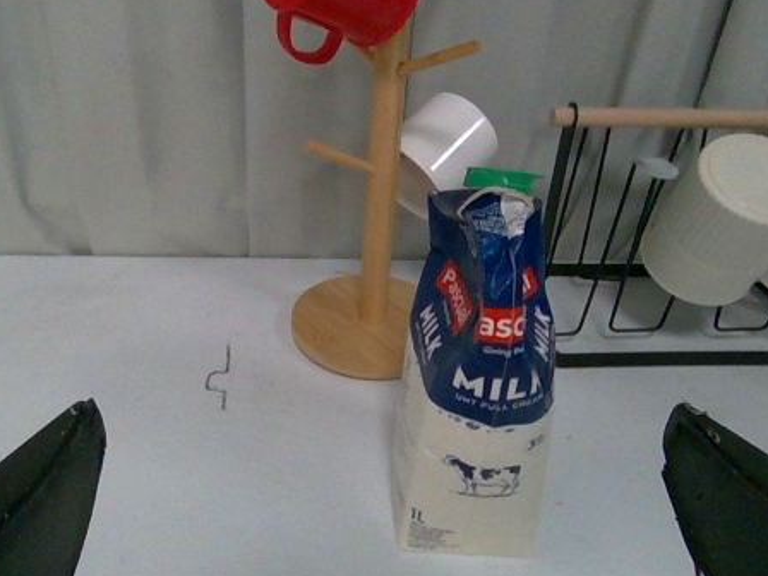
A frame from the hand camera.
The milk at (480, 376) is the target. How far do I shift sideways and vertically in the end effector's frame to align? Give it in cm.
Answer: 6.6cm right, 12.0cm down
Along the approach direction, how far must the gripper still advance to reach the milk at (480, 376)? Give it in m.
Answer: roughly 0.153m
